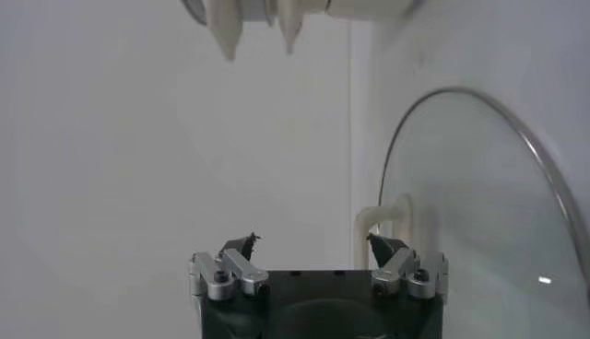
The distance between the lens and the lid at [479, 212] is 204 millimetres.
In camera coordinates, point [496, 179] has a depth of 188 millimetres.
Looking through the camera, point [202, 142] is about 577 millimetres away.
Looking through the camera, point [499, 67] is about 185 millimetres away.
In terms of distance to the camera, between point [537, 23] and point [480, 301] the larger belongs to point [480, 301].
The distance between the camera and point [571, 258] comes out to 139 millimetres.
The vector from point [202, 142] to the lid at [479, 212] has a length of 489 millimetres.
